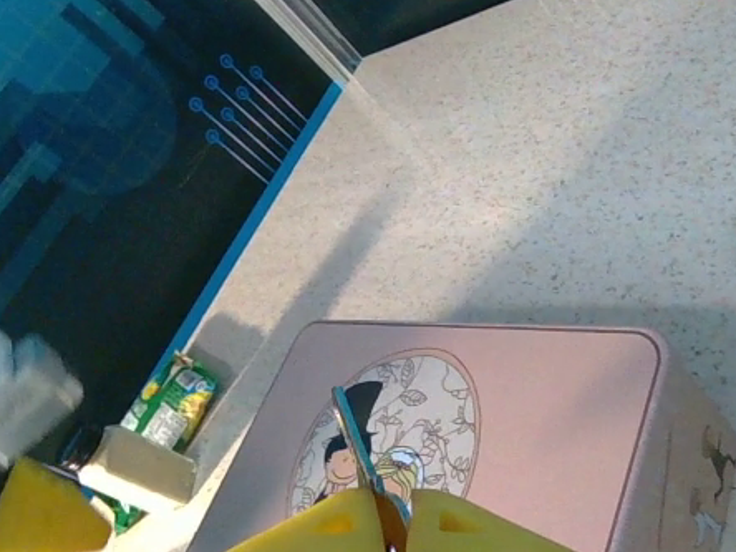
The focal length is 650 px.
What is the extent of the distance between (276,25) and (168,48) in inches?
6.35

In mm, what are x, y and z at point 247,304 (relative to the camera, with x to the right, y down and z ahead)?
(-128, 30, 697)

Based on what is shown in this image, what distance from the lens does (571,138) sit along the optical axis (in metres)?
0.48

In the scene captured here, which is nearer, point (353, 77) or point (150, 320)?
point (150, 320)

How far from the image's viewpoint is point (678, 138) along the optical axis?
409 mm

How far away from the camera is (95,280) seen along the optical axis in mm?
756

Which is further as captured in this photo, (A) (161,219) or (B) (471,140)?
(A) (161,219)

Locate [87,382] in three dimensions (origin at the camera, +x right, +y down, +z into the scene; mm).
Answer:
(-324, 123, 754)

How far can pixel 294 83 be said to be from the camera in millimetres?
908

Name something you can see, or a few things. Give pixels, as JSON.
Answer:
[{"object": "key", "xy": [355, 431]}]

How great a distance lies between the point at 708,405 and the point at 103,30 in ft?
2.45

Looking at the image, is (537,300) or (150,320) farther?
(150,320)

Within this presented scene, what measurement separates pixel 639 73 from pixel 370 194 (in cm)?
27.3

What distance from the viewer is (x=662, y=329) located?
33.9 cm

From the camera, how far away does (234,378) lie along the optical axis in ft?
2.05

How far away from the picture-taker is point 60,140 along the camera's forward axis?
73.1 cm

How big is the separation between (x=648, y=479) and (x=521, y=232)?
10.32 inches

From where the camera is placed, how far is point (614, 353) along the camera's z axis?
0.25m
